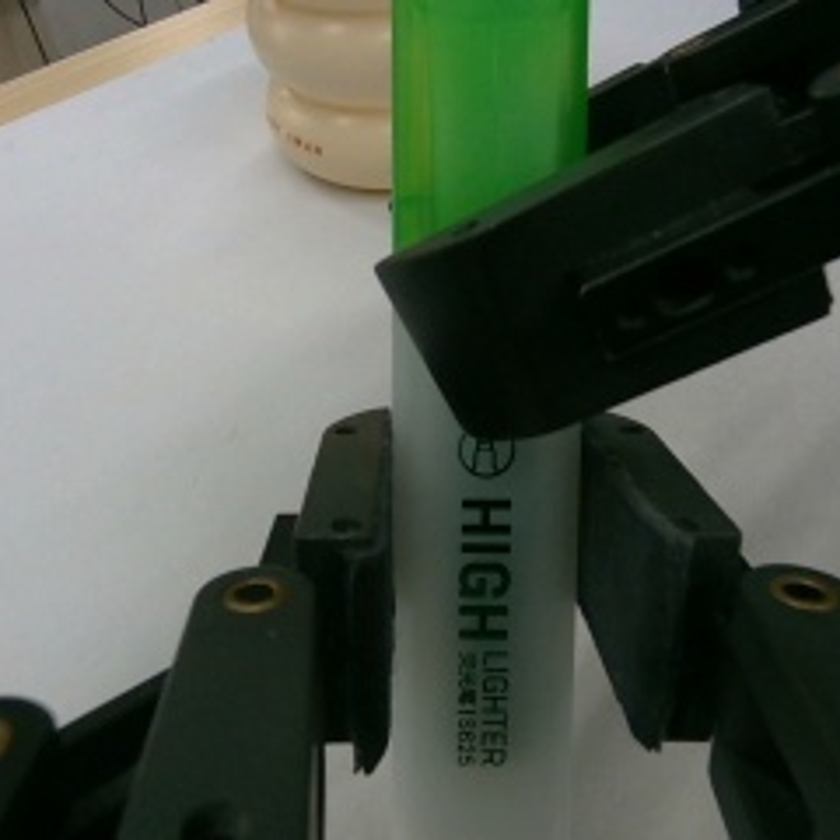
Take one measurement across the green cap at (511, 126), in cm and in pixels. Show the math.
True span ~ 2.0 cm
Endpoints: (393, 126), (586, 126)
Span in the image = 586 - 393 = 193 px
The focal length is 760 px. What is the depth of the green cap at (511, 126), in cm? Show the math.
Distance = focal length * true span / span in the image = 760 * 2.0 / 193 = 7.9 cm
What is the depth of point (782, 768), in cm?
6.3
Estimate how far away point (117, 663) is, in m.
0.18
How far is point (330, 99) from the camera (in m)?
0.27
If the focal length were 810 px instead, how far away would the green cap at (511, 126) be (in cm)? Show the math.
Distance = focal length * true span / span in the image = 810 * 2.0 / 193 = 8.4 cm
